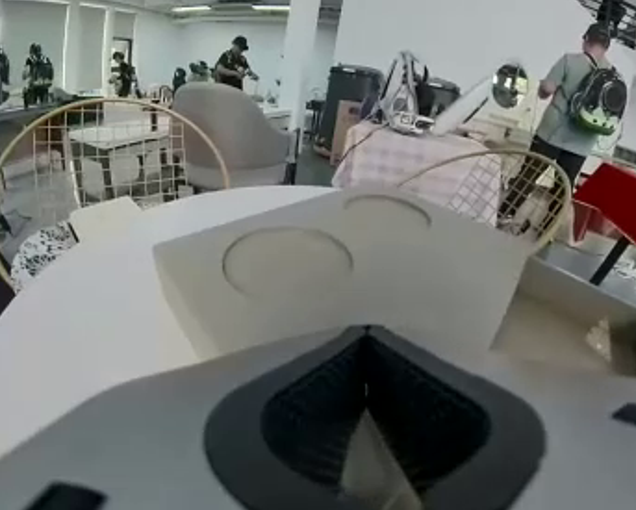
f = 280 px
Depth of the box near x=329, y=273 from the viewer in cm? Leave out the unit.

16.3

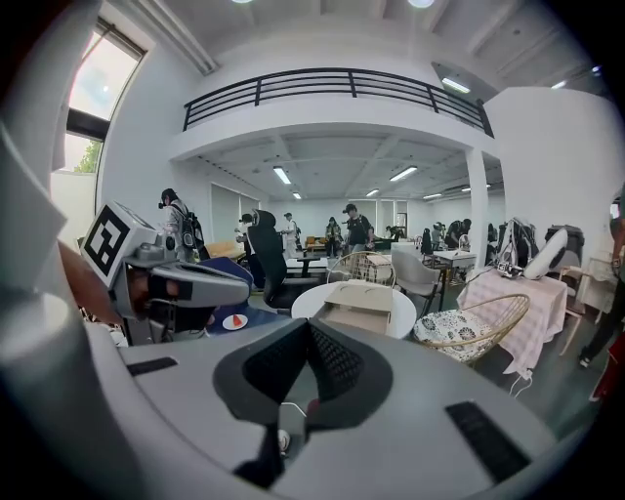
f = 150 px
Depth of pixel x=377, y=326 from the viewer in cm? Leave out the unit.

39.9

